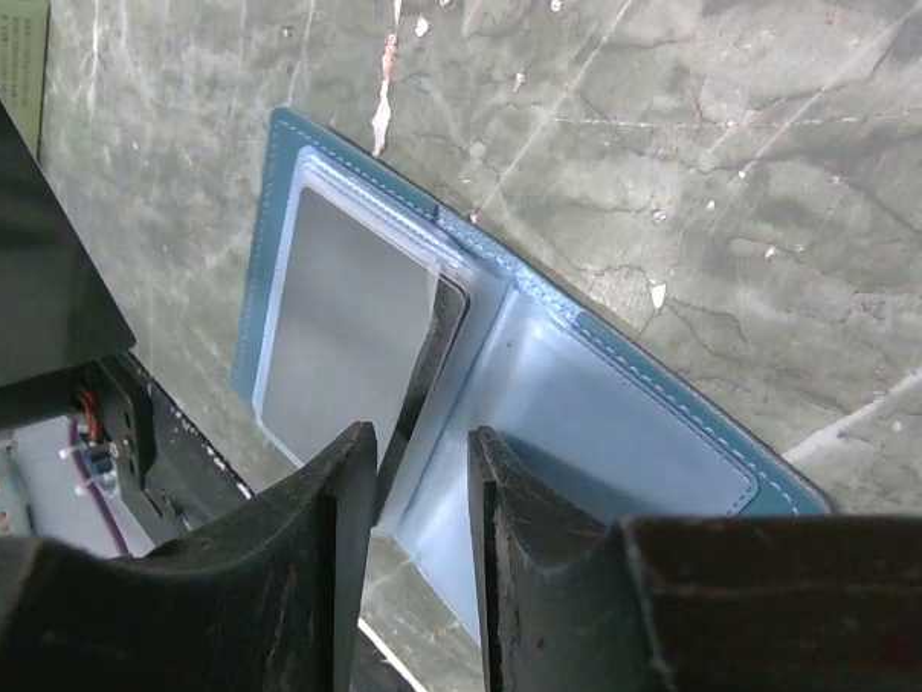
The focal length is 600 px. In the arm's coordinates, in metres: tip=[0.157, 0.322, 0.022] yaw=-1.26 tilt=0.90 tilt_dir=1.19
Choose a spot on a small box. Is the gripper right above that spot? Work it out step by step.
Small box: at (3, 31)
Where the gripper would land: (446, 423)
Gap right in the picture ≈ -0.272 m
Gap up in the picture ≈ 0.115 m
Picture right, in the arm's axes = (cos(yaw), sin(yaw)) = (cos(-1.26), sin(-1.26)) = (0.306, -0.952)
Picture up, in the arm's axes = (-sin(yaw), cos(yaw)) = (0.952, 0.306)
Move = gap right × picture right + gap up × picture up = -0.272 × (0.306, -0.952) + 0.115 × (0.952, 0.306) = (0.026, 0.294) m
Goal = tip + move = (0.157, 0.322) + (0.026, 0.294) = (0.183, 0.616) m
Distance to move = √(0.026² + 0.294²) = 0.295 m
Lined up (within 0.02 m)? 0.295 ≥ 0.02, so no
